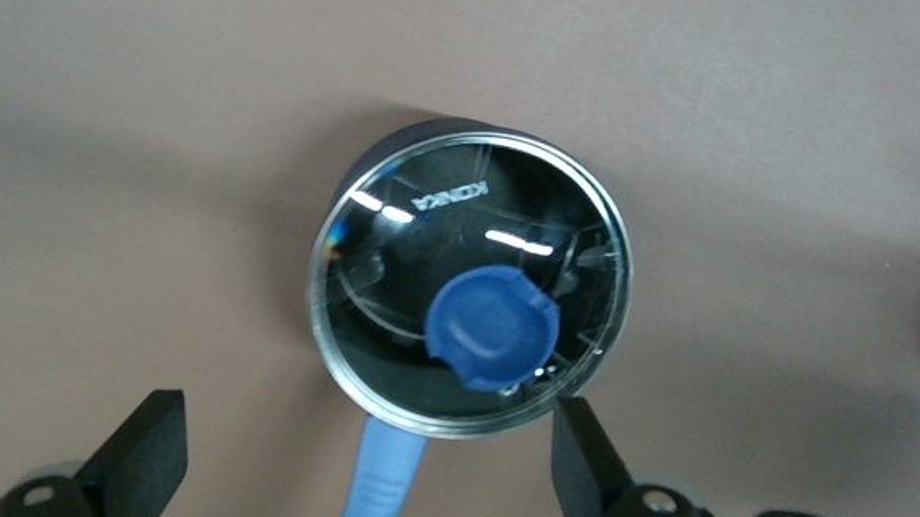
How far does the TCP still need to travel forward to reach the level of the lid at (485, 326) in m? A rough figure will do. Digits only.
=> 0.12
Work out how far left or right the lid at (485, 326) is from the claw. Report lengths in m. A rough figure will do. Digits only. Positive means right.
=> 0.05
